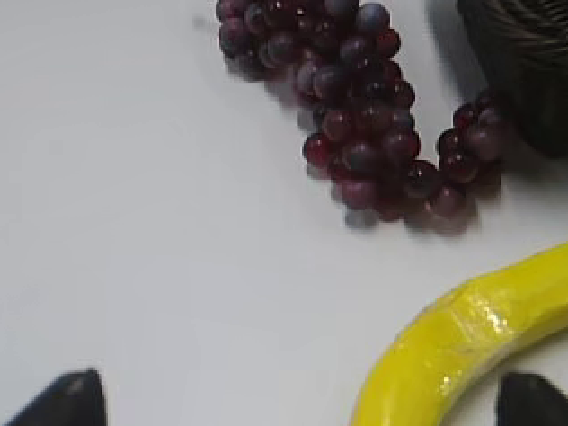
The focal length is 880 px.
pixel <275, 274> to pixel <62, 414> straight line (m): 0.333
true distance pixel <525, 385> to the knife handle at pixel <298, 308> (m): No knife handle in view.
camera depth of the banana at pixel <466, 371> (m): 0.367
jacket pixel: No jacket in this image.
